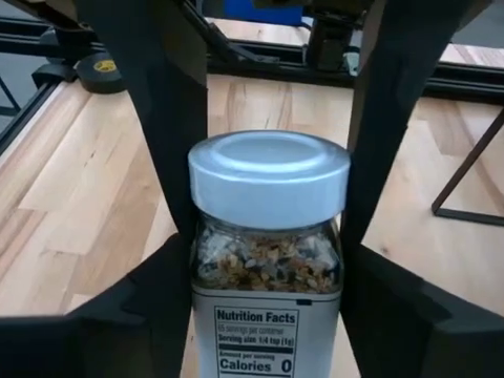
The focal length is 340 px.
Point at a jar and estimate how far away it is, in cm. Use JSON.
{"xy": [269, 174], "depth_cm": 8.1}
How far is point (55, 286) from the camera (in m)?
0.274
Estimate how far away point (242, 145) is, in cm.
9.7
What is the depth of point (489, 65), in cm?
55.0
